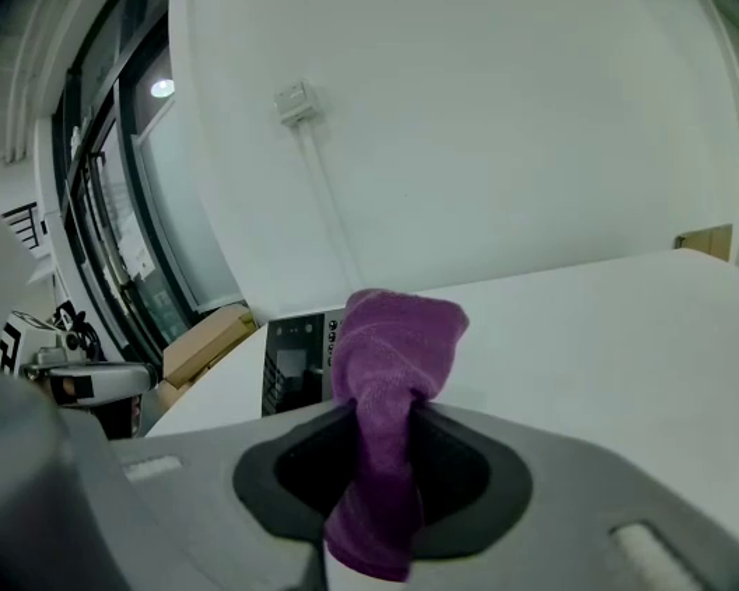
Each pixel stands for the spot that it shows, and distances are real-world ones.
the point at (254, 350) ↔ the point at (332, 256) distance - 30.6 centimeters
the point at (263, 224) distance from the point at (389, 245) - 35.0 centimeters
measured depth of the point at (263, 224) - 53.8 centimeters
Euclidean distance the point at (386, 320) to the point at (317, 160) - 49.7 centimeters
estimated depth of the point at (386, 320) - 10.9 centimeters
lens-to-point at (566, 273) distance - 31.9 centimeters
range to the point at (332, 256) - 54.8 centimeters
